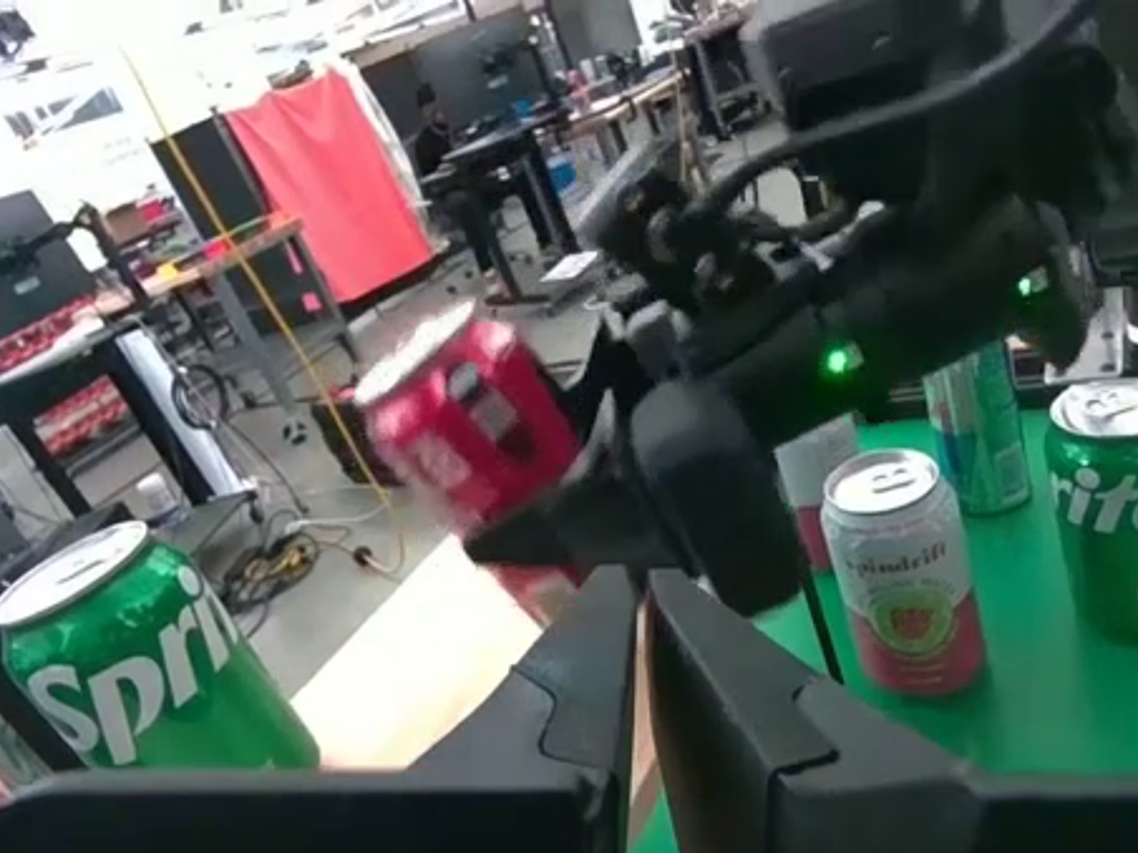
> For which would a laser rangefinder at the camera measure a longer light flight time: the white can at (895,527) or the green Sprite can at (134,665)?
the white can
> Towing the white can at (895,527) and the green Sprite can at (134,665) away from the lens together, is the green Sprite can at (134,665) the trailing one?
yes
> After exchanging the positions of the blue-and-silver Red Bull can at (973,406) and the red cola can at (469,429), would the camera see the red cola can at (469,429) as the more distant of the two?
yes
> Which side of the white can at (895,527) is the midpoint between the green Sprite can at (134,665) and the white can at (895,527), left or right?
left
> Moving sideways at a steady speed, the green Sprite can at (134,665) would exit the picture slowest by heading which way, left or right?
right
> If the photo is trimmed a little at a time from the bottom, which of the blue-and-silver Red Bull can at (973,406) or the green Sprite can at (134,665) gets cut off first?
the green Sprite can
